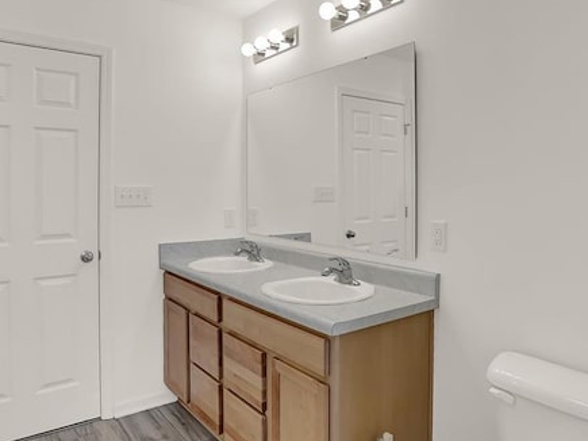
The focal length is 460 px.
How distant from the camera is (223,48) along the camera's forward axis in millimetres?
2821

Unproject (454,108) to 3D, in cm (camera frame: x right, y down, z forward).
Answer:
(59, -41, 170)

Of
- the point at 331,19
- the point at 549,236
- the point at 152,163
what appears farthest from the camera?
the point at 152,163

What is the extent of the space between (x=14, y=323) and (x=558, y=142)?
2.45 metres

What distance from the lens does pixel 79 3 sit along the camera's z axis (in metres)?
2.35

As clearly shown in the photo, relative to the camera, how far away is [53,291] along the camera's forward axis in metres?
2.35

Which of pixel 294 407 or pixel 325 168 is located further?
pixel 325 168

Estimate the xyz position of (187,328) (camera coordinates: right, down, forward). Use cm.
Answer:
(-55, 56, 240)

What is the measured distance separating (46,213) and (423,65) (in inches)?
75.1

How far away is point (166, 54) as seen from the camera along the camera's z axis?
262 cm

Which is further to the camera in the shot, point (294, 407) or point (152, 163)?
point (152, 163)

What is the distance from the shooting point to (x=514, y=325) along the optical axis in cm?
154

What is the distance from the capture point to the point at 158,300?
2.67m

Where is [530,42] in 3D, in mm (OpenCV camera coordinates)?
(749, -564, 1464)

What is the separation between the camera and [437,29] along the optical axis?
1741 mm

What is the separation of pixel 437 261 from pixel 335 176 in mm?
683

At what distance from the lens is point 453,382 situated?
173 centimetres

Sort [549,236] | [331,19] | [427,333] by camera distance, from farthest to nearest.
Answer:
[331,19] → [427,333] → [549,236]

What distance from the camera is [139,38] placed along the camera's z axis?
2.53 metres

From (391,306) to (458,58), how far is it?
0.93 meters

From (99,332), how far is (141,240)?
537mm

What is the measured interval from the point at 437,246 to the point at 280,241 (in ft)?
3.45
